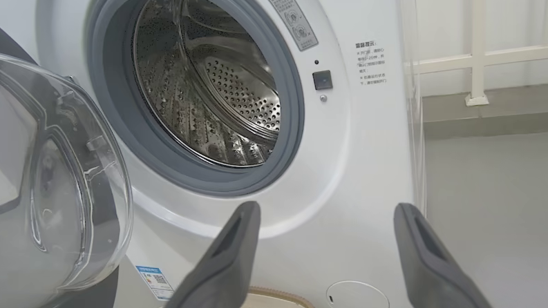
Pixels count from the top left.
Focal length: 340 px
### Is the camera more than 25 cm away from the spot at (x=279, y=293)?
yes

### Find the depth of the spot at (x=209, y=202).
57.0 cm

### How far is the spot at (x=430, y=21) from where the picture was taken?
101.4 cm

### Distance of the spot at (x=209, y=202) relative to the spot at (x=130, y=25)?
28.9 cm

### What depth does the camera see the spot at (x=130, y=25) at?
50.4 cm

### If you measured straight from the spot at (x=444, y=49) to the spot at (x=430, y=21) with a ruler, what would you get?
10.0 cm

